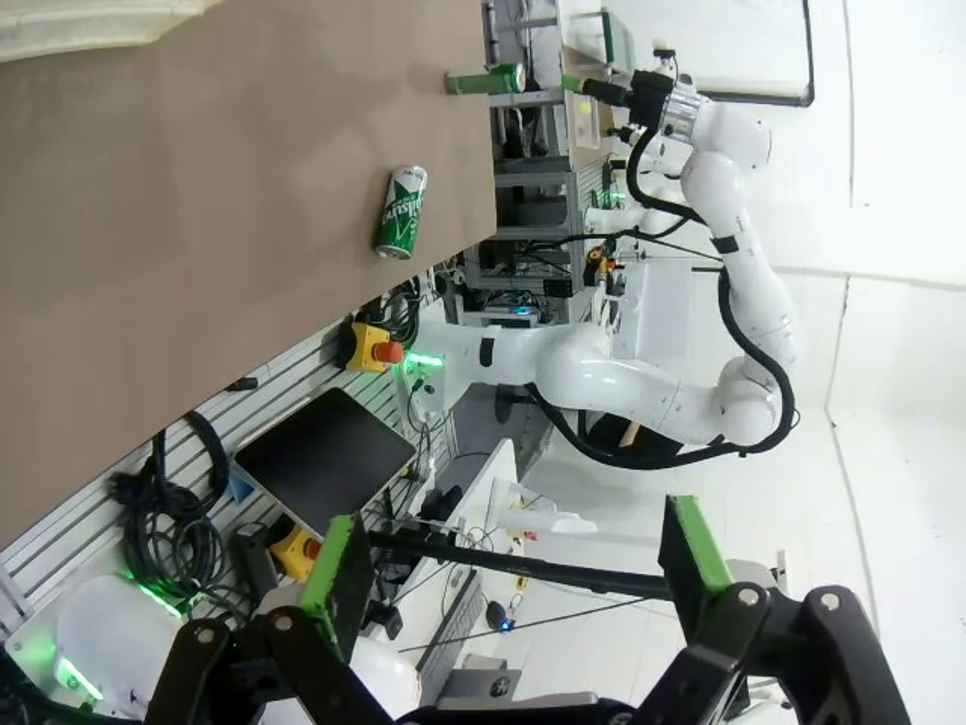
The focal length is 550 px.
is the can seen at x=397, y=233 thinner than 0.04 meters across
no

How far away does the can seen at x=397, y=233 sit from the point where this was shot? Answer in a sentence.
The distance from the camera to the can seen at x=397, y=233 is 73 centimeters.

